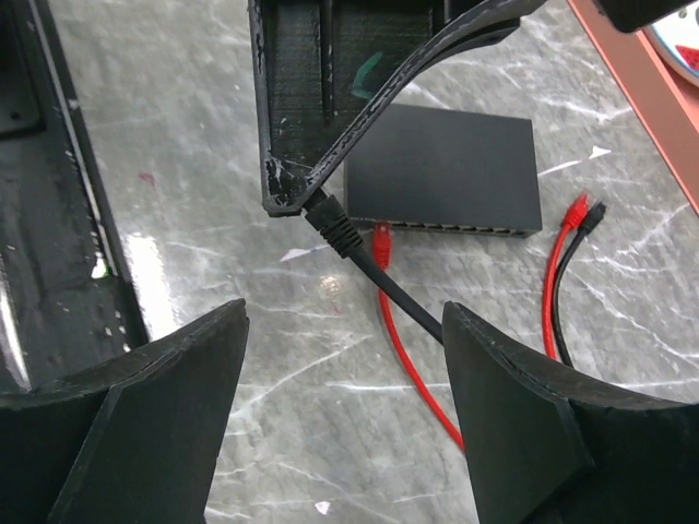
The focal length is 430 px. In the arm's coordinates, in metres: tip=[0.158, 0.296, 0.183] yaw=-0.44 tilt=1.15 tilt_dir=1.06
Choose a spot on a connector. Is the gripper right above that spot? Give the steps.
Connector: at (595, 213)
Spot straight below the gripper: (314, 347)
Gap right in the picture: about 0.242 m
Gap up in the picture: about 0.118 m
Picture right, in the arm's axes = (cos(yaw), sin(yaw)) = (cos(-0.44), sin(-0.44)) = (0.905, -0.426)
Picture up, in the arm's axes = (-sin(yaw), cos(yaw)) = (0.426, 0.905)
Move = gap right * picture right + gap up * picture up = 0.242 * (0.905, -0.426) + 0.118 * (0.426, 0.905) = (0.269, 0.004) m
Target = tip + move = (0.158, 0.296) + (0.269, 0.004) = (0.427, 0.300) m
Length of the move = sqrt(0.269^2 + 0.004^2) = 0.269 m
Lined up (within 0.02 m)? 0.269 >= 0.02, so no
